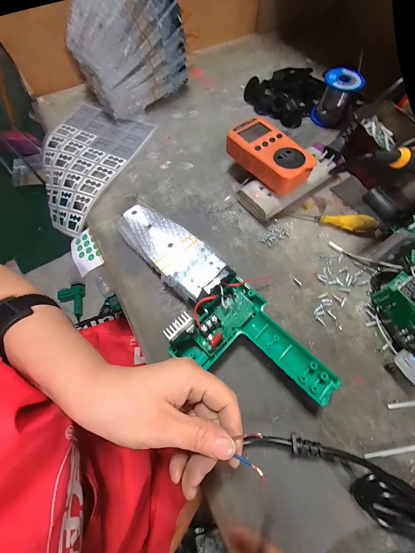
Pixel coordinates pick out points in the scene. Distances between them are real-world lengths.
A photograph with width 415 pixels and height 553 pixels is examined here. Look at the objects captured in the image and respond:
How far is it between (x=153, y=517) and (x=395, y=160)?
567mm

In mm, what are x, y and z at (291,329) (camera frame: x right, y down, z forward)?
(105, 66, 267)

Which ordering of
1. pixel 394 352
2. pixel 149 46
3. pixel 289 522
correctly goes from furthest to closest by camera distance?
1. pixel 149 46
2. pixel 394 352
3. pixel 289 522

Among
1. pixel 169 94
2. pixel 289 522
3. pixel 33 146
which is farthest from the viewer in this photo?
pixel 33 146

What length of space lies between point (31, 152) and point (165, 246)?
182.6cm

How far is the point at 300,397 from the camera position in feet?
0.77

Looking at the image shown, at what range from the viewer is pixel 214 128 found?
398 millimetres

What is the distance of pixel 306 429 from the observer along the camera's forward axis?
22.2 cm

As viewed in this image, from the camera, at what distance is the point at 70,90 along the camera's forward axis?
451 mm

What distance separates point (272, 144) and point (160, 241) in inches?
8.17

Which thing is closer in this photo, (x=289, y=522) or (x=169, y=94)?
(x=289, y=522)

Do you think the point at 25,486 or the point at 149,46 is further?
the point at 149,46

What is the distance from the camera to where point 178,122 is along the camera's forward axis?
1.345 ft

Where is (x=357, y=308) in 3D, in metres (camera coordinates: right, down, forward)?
(0.192, 0.041, 0.273)

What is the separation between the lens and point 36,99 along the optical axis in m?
0.43

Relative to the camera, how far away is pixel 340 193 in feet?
1.13

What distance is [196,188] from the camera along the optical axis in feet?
1.15

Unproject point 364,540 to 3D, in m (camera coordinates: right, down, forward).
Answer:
(0.142, 0.239, 0.192)

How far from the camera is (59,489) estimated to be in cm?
17.6

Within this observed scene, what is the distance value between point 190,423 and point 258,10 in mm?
864

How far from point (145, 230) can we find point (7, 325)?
0.18 metres

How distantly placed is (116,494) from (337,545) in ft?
0.79

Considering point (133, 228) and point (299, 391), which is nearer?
point (299, 391)
